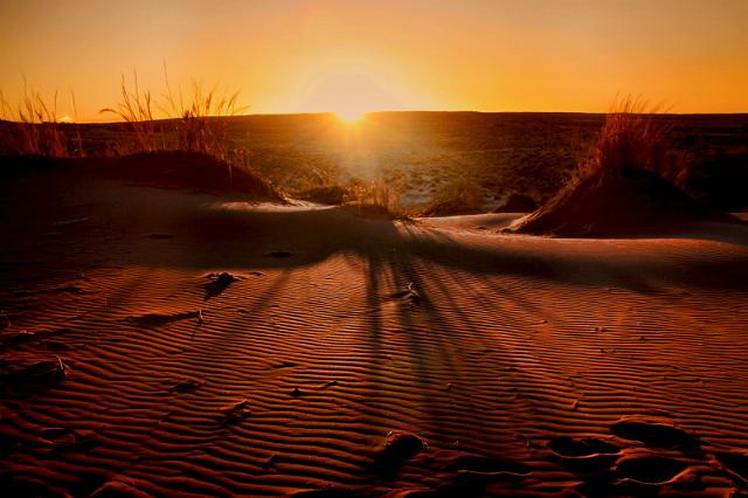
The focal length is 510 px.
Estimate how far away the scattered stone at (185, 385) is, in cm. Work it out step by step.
Edge pixels: (170, 387), (204, 384)
Actual span ≈ 21.6 cm
Span in pixels = √((204 - 170)² + (387 - 384)²) = 34 px
Depth = focal length · actual span / span in pixels = 510 · 21.6 / 34 = 324.0 cm
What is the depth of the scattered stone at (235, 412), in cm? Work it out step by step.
Edge pixels: (220, 421), (249, 403)
Actual span ≈ 19.9 cm
Span in pixels = √((249 - 220)² + (421 - 403)²) = 34 px
Depth = focal length · actual span / span in pixels = 510 · 19.9 / 34 = 298.5 cm
